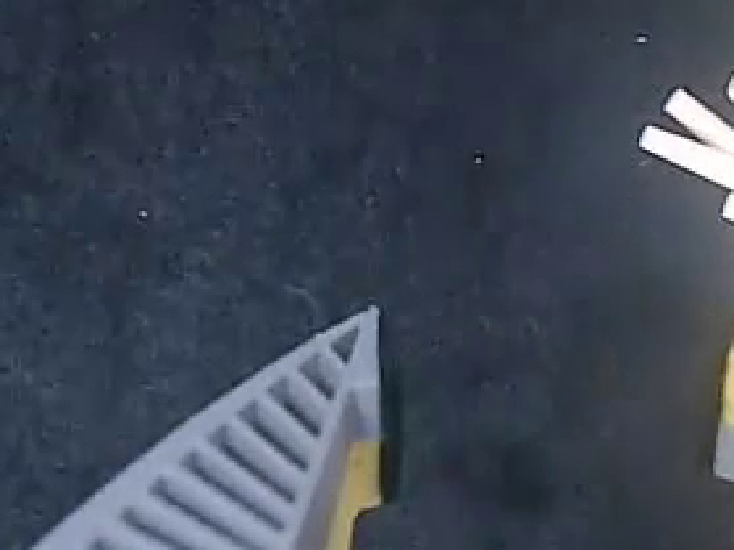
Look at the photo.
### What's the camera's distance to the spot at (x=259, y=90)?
It's 202 mm away.

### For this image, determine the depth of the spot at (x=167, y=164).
Looks like 208 mm.

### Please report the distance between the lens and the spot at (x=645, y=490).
Around 215 mm.

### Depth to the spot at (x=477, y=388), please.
Its depth is about 213 mm.

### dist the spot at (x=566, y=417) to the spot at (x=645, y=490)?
roughly 20 mm

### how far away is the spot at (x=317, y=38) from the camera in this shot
Somewhere near 198 mm.

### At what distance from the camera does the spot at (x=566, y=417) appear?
Close to 213 mm.

